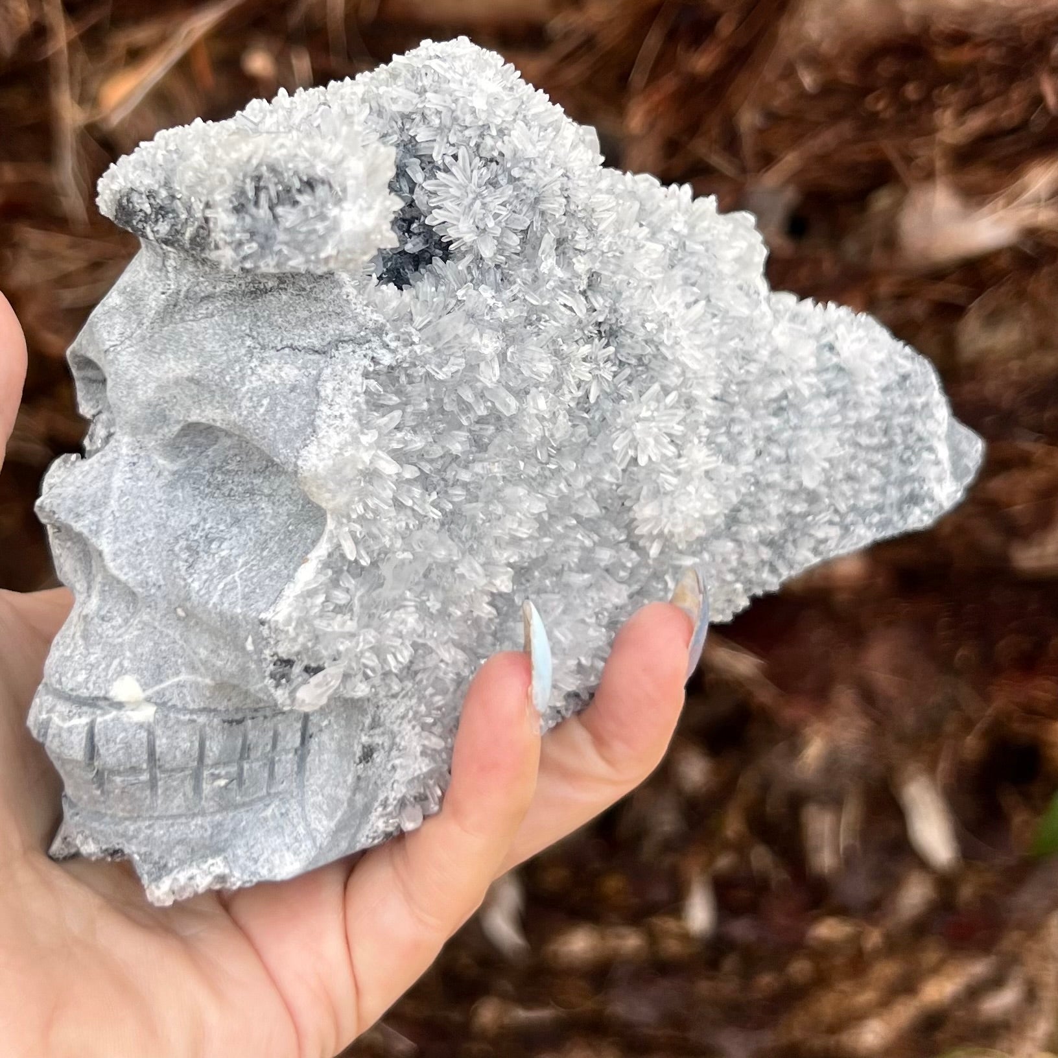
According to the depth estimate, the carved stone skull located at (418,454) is 0.242 metres from the camera.
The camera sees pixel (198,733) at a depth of 0.251 metres.
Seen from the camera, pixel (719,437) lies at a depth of 0.270 metres.
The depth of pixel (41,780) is 0.280 metres.
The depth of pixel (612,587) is 0.270 metres.
